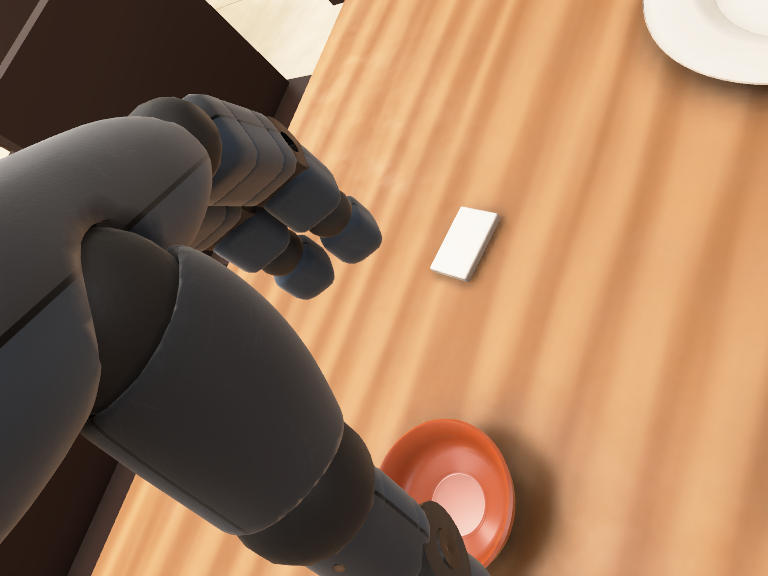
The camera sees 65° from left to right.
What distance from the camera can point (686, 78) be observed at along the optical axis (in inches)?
17.22

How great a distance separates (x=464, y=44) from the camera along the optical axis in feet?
1.957

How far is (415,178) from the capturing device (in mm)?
556

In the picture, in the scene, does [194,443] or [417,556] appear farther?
[417,556]

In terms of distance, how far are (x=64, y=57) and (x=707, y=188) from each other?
37.33 inches

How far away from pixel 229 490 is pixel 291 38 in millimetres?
2560

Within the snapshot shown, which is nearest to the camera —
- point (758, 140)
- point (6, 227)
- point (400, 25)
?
point (6, 227)

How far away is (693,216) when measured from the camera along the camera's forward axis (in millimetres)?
391

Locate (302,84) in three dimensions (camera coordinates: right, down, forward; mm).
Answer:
(-170, -425, 1254)

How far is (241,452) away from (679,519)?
32.5 centimetres

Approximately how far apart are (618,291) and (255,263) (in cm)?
30.1

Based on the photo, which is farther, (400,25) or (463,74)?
(400,25)

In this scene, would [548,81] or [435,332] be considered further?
[548,81]

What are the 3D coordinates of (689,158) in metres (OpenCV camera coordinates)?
(0.209, -0.088, 0.410)

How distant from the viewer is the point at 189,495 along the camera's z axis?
0.077 m

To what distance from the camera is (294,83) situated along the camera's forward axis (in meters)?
1.274

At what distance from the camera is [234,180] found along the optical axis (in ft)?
0.408

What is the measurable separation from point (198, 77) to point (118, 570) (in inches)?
34.25

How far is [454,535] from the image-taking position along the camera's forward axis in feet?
0.365

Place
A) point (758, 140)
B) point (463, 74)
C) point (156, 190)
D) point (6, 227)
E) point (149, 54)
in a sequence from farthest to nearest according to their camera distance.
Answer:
point (149, 54) > point (463, 74) > point (758, 140) > point (156, 190) > point (6, 227)

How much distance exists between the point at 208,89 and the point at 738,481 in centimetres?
108.6

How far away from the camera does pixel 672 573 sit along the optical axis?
31.7cm

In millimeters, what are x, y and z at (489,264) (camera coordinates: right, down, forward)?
(82, -18, 468)
